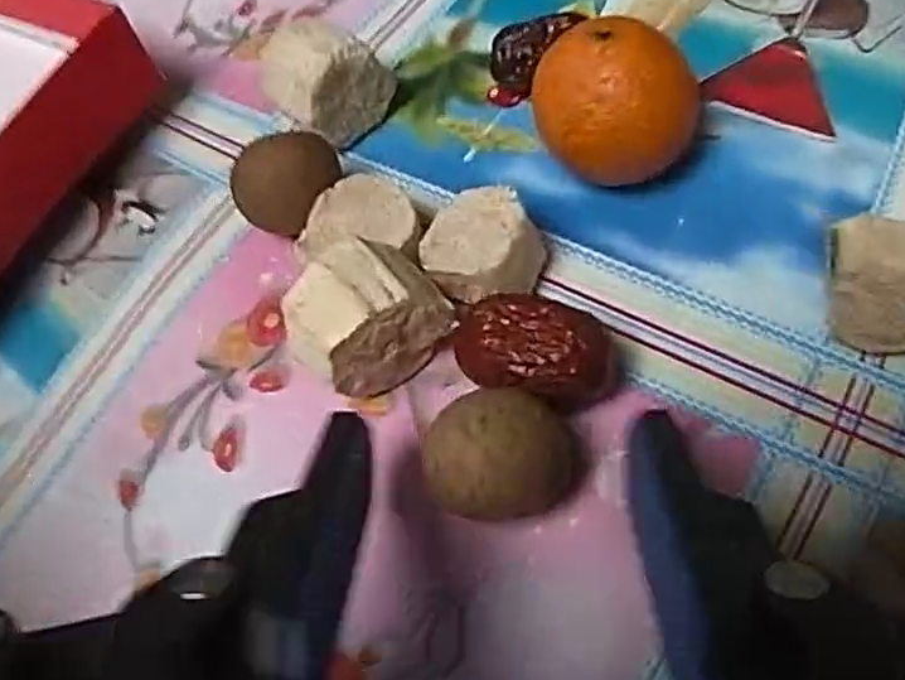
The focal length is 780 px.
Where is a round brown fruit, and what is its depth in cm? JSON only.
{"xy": [282, 175], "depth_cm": 15.8}
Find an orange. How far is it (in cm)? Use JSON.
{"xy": [611, 90], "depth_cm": 14.0}
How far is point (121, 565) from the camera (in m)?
0.13
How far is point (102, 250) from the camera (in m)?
0.18
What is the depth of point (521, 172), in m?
0.17
